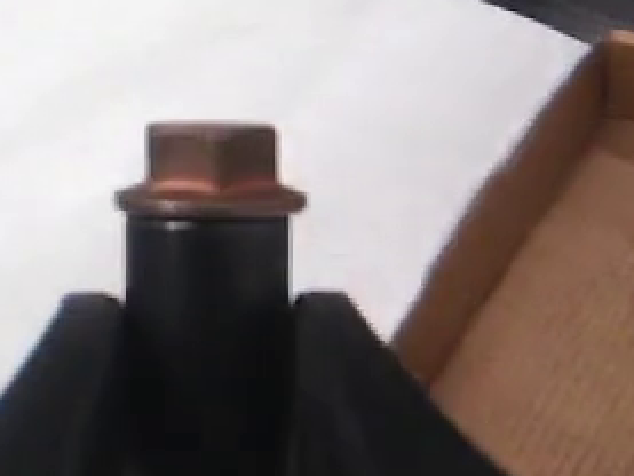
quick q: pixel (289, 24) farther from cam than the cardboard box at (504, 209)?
yes
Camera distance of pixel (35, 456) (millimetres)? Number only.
86
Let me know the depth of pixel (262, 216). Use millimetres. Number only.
111
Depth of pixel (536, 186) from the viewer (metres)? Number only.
0.396
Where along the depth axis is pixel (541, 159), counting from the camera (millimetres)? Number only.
392
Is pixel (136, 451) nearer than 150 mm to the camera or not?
yes
